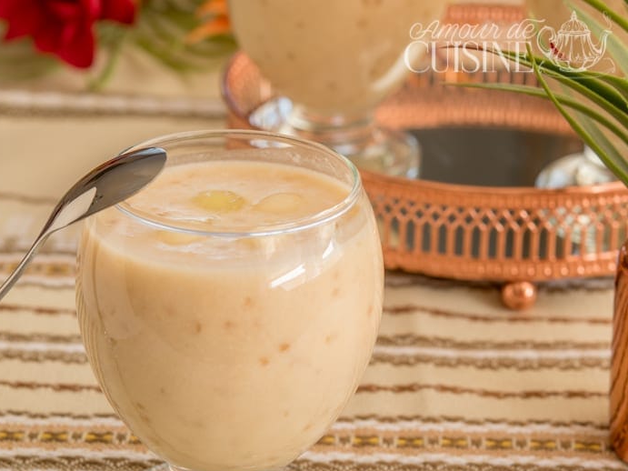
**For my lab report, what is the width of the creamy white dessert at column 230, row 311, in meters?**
0.08 meters

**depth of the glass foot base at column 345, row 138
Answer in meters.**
0.69 meters

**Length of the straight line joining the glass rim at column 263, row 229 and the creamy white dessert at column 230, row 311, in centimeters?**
2 centimeters

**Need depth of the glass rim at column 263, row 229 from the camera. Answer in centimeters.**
45 centimeters

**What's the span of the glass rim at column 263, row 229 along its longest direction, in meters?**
0.07 meters

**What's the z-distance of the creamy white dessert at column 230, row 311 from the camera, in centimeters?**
45 centimeters

